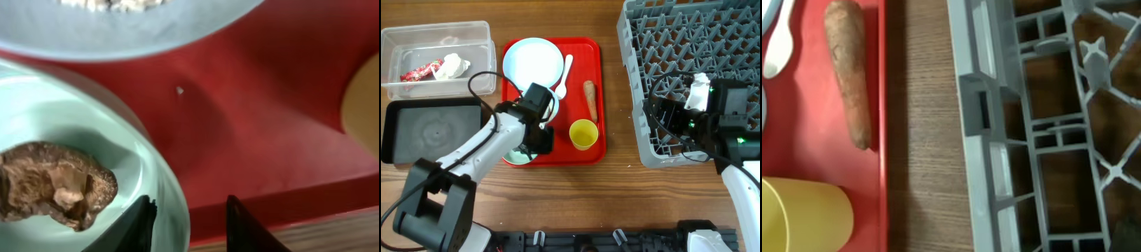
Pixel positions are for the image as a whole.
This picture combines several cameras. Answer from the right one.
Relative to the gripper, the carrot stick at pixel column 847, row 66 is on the left.
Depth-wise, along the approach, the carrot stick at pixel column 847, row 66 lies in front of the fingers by 22 centimetres.
